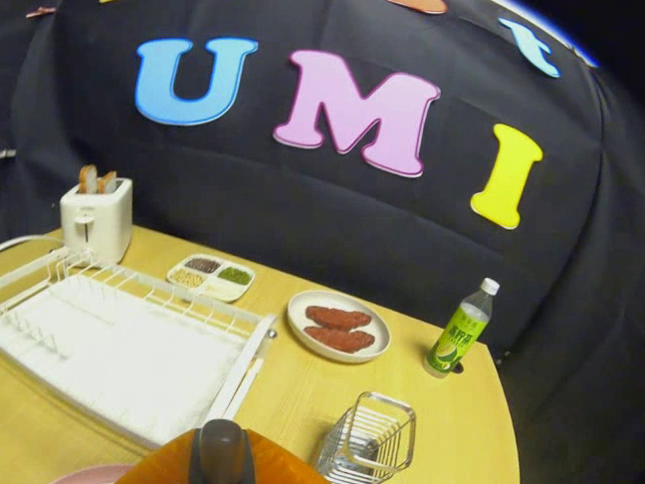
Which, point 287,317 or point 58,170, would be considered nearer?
point 287,317

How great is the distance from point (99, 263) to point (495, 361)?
3.760ft

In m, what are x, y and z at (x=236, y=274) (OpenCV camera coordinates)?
(-0.168, 0.071, 0.619)

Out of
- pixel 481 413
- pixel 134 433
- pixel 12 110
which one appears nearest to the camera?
pixel 134 433

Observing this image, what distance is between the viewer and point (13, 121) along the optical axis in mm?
591

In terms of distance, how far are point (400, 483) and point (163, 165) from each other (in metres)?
0.872

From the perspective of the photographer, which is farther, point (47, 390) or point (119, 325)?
point (119, 325)

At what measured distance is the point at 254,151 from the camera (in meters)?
0.722

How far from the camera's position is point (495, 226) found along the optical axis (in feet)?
2.527

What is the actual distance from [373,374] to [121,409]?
1.234 feet

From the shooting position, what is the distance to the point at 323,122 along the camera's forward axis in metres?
0.699

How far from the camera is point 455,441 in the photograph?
0.380 metres

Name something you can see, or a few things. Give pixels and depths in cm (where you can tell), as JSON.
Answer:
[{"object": "white toaster", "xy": [97, 216], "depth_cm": 46.3}, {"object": "green bottle", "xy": [460, 330], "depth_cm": 49.8}, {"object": "white dish rack", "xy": [118, 349], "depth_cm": 34.7}, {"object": "spoon", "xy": [222, 453]}, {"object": "wire basket", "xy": [372, 441]}]

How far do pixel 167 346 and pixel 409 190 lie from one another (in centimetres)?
62.8

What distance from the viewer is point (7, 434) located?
156 millimetres

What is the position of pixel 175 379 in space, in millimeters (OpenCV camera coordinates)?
(-174, 192, 334)

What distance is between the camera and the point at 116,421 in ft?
0.737

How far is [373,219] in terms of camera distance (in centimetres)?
76.5
